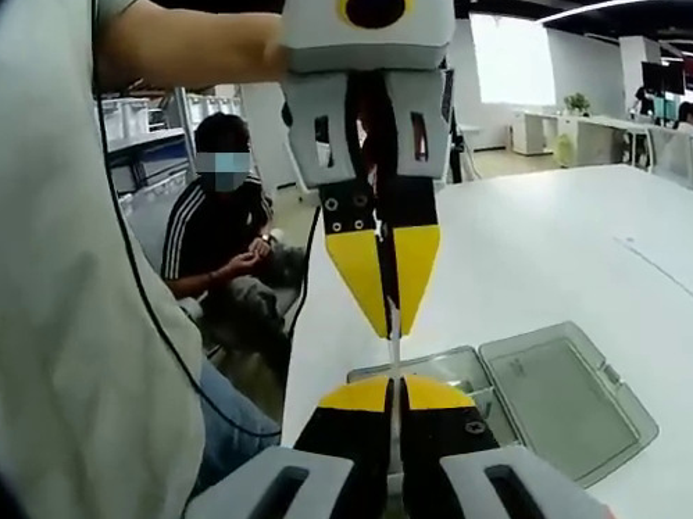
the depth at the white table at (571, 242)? It's roughly 405 mm from the lens.
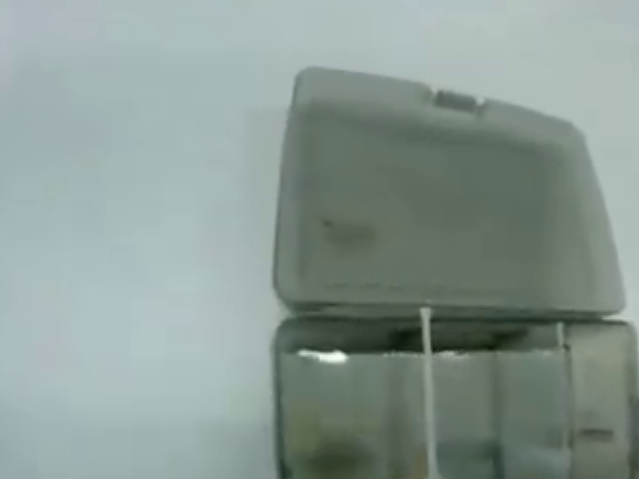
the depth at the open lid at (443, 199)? It's roughly 193 mm from the lens.
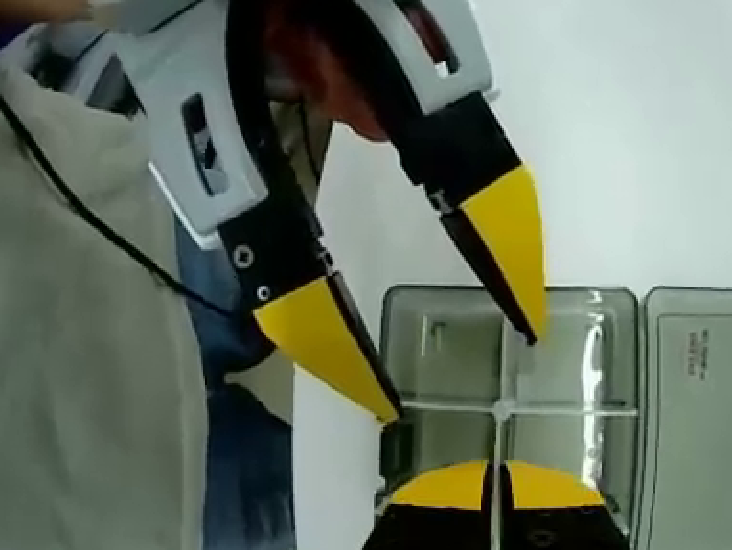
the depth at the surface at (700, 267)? It's roughly 167 mm from the lens.
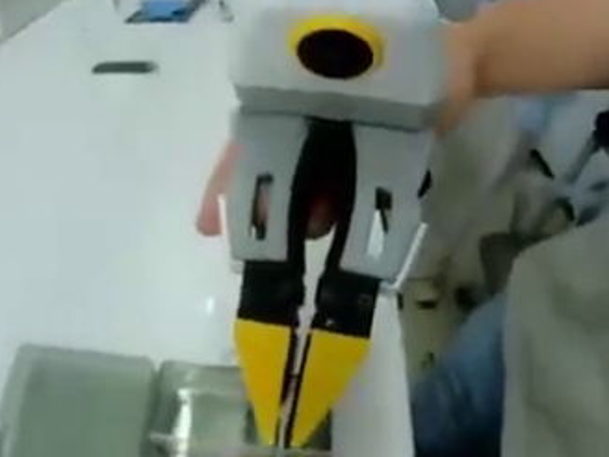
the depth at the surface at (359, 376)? It's roughly 307 mm from the lens.
